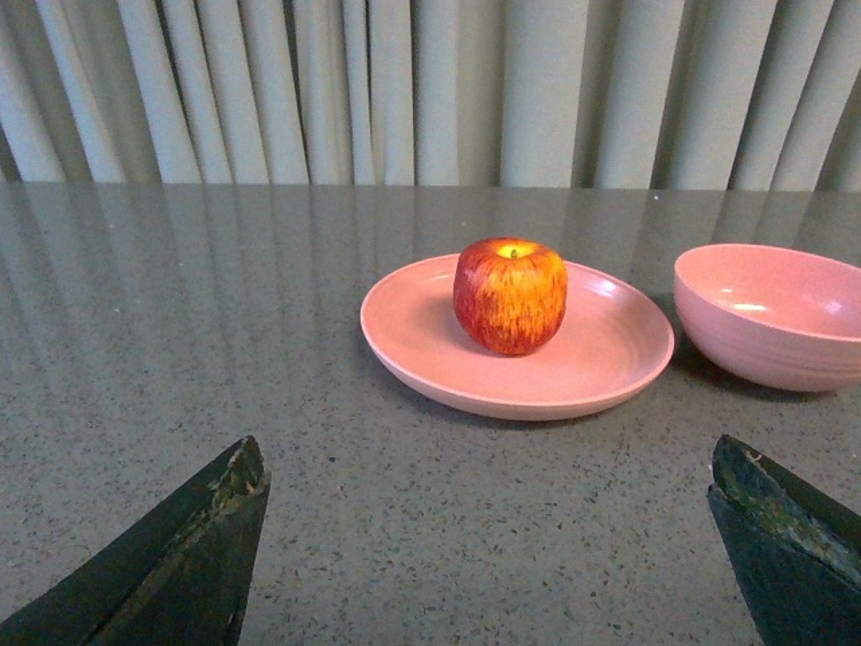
If I wanted my jaws lined up with the bowl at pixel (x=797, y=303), how far would I slide sideways? A rough figure will do. Write numbers in words. right twenty-four centimetres
Which way, and how far, should the hand shift sideways to be centered on the apple? A rough figure will do. Write numbers in words. right four centimetres
Give the along-axis distance from the fingertip plane to the wide pink plate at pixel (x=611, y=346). A rough figure will do. Write numbers in words. twenty-two centimetres
How far must the end effector move forward until its tips are level with the bowl? A rough figure will do. Write numbers in words. twenty-five centimetres
how far left-right is the wide pink plate relative to the hand
A rough figure will do. Write numbers in words. right eleven centimetres
What's the forward offset of the apple from the fingertips along the tool axis? A rough figure will do. Write numbers in words. twenty centimetres
